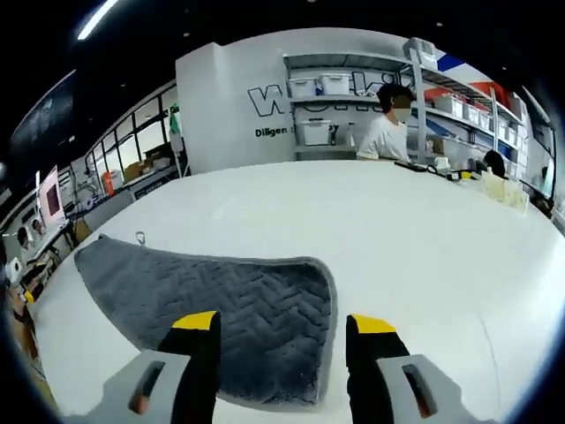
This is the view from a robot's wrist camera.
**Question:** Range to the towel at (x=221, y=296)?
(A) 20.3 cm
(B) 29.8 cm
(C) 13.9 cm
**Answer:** (A) 20.3 cm

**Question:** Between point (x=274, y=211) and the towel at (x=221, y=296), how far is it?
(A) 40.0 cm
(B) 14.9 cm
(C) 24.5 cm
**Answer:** (C) 24.5 cm

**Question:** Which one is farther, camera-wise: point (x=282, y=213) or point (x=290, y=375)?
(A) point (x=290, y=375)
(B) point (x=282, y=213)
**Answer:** (B) point (x=282, y=213)

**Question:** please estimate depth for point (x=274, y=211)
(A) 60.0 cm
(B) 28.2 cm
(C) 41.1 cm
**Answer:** (C) 41.1 cm

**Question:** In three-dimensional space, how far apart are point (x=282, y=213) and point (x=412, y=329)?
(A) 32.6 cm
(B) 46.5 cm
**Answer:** (A) 32.6 cm

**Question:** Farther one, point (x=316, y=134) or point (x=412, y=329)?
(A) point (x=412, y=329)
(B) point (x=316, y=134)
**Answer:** (B) point (x=316, y=134)

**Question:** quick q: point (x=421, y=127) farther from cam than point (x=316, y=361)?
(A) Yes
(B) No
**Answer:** (A) Yes

